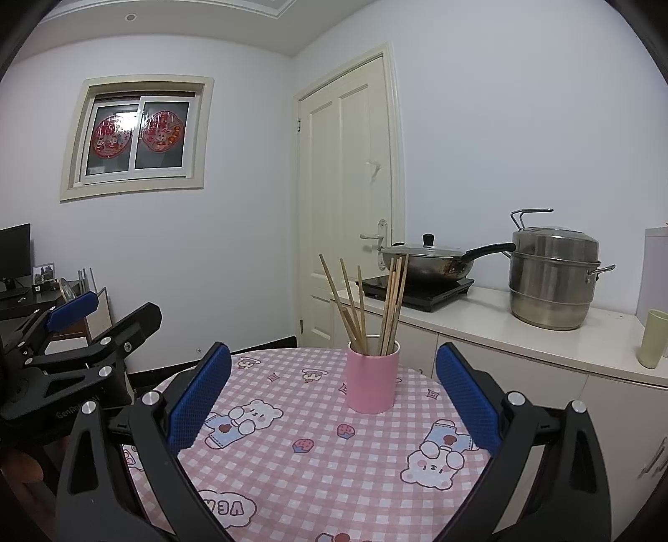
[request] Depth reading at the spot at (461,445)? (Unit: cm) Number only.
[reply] 26
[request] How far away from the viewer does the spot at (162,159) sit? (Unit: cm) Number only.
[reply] 132
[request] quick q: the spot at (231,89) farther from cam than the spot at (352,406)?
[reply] Yes
